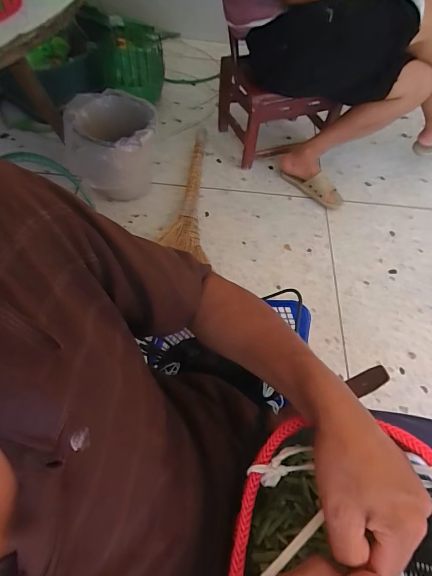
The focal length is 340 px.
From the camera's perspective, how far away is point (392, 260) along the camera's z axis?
117.8cm

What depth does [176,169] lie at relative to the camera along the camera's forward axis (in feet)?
4.44

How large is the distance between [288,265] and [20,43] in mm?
880

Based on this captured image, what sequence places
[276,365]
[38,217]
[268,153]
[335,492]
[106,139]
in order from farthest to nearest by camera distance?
[268,153] → [106,139] → [276,365] → [335,492] → [38,217]

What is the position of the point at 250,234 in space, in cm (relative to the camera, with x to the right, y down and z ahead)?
(11.9, -18.6, 118.3)

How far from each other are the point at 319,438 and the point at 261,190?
1.16 meters

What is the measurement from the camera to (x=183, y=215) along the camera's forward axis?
45.63 inches

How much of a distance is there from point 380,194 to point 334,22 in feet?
2.07

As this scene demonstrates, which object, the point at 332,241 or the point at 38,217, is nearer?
the point at 38,217

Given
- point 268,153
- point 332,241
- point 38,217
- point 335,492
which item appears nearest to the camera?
point 38,217

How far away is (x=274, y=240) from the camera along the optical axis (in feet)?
3.87

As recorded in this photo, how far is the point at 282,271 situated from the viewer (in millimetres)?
1147

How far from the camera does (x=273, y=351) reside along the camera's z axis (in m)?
0.34

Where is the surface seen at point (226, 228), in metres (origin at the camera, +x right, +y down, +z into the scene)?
(0.037, -0.209, 1.200)

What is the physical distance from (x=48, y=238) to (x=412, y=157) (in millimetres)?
1603

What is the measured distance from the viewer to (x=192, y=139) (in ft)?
4.62

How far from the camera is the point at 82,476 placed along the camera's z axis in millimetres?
211

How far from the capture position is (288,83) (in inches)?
51.26

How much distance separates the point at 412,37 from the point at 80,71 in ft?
4.07

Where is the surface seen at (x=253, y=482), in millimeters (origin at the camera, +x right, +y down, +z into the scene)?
(33, 174, 308)

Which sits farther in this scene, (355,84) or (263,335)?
(355,84)

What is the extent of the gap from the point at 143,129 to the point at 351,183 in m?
0.83
